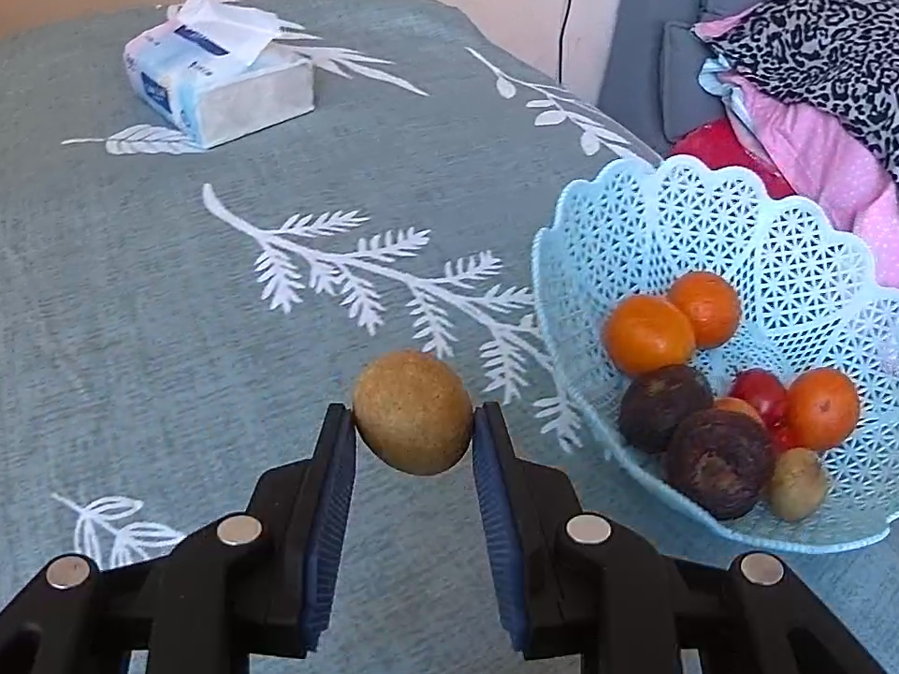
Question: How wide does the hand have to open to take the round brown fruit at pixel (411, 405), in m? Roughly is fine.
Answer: 0.03 m

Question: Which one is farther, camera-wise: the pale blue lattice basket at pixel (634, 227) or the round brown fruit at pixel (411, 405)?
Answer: the pale blue lattice basket

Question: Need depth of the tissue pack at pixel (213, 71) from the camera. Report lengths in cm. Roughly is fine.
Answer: 33 cm

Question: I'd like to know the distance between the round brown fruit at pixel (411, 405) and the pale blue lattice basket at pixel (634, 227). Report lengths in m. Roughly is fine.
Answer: 0.21 m

